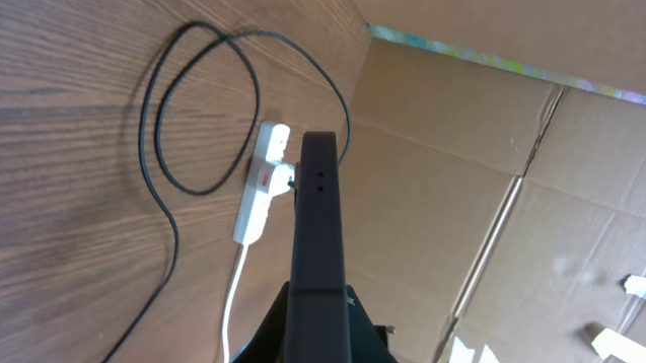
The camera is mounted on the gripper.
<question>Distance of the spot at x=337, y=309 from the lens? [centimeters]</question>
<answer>Approximately 7.0 centimeters.</answer>
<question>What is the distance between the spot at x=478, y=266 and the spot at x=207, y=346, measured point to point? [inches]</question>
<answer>Looks like 24.7 inches.</answer>
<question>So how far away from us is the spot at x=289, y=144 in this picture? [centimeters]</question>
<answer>Around 62.4 centimeters.</answer>
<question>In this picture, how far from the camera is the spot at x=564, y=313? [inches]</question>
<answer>29.1 inches or so.</answer>
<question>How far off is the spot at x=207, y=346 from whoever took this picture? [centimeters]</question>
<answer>Estimated at 60.7 centimeters.</answer>
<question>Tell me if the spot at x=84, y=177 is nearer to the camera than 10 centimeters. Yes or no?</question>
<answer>no</answer>
